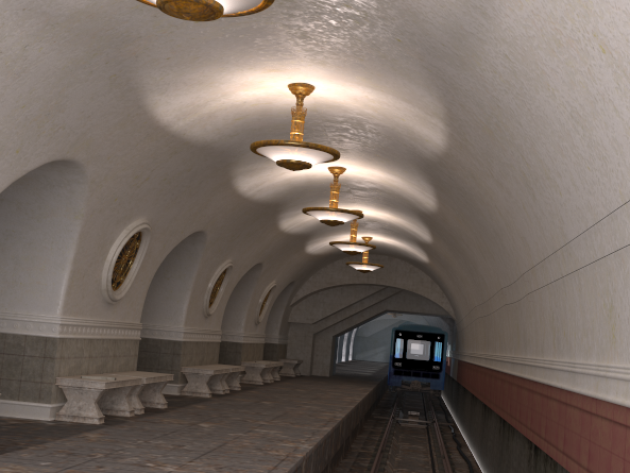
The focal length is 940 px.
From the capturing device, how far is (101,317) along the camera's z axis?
41.6 ft

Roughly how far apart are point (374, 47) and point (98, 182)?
3.92 meters

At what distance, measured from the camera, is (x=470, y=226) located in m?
13.9

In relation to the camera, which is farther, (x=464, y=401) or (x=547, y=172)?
(x=464, y=401)

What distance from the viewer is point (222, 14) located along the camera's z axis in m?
5.69

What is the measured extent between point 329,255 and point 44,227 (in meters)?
17.0

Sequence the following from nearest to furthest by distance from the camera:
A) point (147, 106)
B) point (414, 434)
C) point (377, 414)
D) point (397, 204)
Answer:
1. point (147, 106)
2. point (397, 204)
3. point (414, 434)
4. point (377, 414)

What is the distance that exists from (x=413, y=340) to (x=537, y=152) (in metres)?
28.8

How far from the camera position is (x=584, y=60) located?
522 cm

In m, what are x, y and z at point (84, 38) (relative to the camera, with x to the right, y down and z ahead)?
(-1.93, -1.65, 7.97)

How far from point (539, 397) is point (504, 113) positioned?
12.6 ft

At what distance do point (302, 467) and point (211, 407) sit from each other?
5.37m

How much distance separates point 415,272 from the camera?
29.3 meters

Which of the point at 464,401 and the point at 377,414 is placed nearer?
the point at 464,401

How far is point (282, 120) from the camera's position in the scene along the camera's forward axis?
39.8 feet

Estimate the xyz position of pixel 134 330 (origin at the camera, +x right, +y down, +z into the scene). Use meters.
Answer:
(-2.71, 1.40, 14.17)

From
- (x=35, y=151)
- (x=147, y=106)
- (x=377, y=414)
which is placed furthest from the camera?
(x=377, y=414)

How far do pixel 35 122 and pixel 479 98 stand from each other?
4.01 m

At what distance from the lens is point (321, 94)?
10.8 m

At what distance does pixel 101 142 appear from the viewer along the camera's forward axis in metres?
10.1

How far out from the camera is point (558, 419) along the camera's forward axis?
8729mm

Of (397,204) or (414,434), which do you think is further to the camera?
(414,434)

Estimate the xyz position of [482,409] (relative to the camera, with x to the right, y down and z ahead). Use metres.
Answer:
(3.45, 3.56, 19.25)
